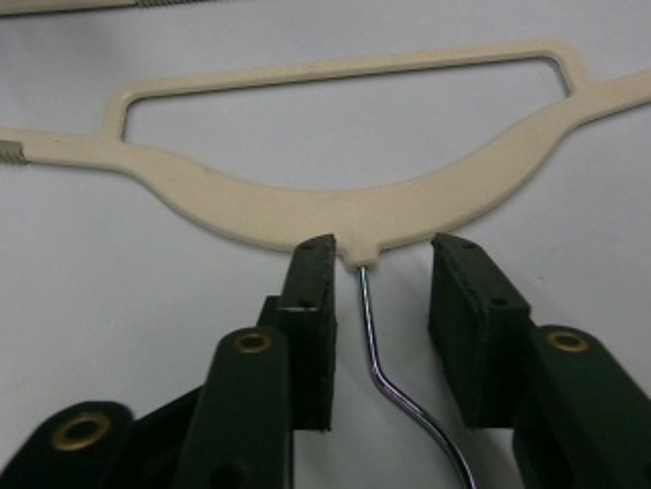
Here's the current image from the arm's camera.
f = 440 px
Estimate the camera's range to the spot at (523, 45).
143 millimeters
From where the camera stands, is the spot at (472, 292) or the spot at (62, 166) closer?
the spot at (472, 292)
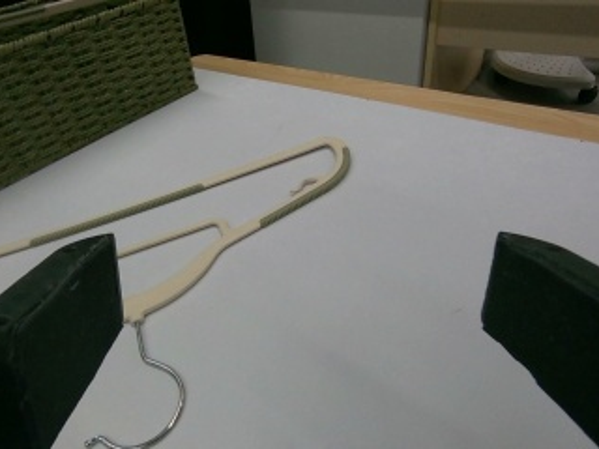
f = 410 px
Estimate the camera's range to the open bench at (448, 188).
321 millimeters
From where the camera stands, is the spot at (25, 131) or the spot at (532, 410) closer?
the spot at (532, 410)
